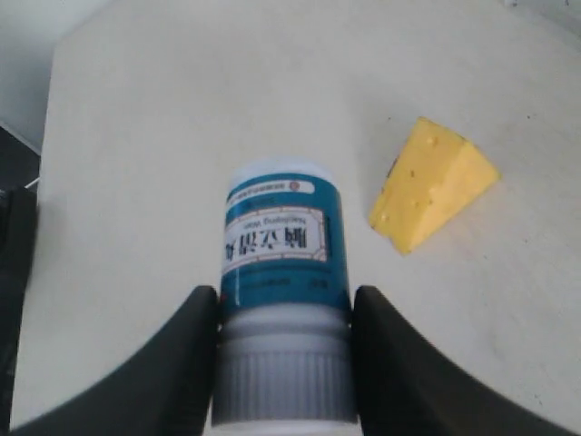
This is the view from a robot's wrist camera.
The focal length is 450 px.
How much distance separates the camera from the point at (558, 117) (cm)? 26.1
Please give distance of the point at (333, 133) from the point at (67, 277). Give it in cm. 25.5
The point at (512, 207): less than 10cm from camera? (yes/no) No.
